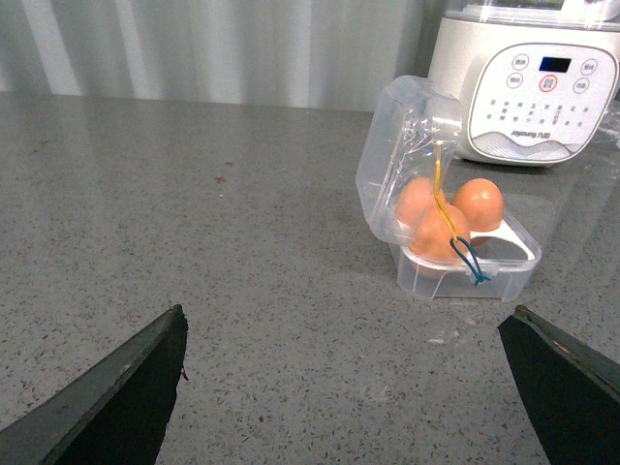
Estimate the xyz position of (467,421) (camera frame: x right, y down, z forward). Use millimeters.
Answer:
(80, 93, 194)

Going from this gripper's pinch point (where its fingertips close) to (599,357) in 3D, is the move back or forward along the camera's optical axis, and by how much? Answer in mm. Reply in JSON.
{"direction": "back", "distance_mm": 23}

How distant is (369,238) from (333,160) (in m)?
0.20

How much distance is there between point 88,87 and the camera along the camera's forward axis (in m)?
0.74

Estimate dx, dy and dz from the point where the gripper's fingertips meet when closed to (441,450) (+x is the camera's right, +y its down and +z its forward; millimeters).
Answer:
(53, 79, 78)

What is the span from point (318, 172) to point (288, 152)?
0.08 meters

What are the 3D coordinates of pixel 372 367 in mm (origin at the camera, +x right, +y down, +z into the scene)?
(36, 74, 221)

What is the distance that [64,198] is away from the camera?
1.266 feet

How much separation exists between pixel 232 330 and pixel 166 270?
8.5cm

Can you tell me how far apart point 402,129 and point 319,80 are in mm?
542

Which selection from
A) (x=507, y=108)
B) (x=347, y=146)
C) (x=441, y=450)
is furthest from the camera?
(x=347, y=146)

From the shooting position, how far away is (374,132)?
0.27 metres

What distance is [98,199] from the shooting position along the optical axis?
387mm

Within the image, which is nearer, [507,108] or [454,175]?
[507,108]

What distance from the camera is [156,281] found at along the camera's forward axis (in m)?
0.28

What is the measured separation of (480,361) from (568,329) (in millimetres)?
77

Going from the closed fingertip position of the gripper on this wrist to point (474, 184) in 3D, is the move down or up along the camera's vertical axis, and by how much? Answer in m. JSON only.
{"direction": "up", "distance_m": 0.064}

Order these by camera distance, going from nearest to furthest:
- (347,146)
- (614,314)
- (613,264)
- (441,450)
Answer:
1. (441,450)
2. (614,314)
3. (613,264)
4. (347,146)

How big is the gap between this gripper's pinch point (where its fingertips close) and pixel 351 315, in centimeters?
15.9

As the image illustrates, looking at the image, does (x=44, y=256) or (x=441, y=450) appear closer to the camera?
(x=441, y=450)

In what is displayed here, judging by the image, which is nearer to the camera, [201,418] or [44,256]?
[201,418]

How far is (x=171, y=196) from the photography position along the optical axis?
1.305 feet

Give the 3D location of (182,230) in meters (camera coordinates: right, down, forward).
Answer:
(-0.113, -0.007, 0.342)

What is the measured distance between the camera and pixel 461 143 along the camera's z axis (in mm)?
493

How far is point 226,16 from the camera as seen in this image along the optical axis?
663 mm

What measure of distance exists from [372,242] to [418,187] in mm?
108

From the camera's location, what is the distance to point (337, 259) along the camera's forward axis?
31.3 centimetres
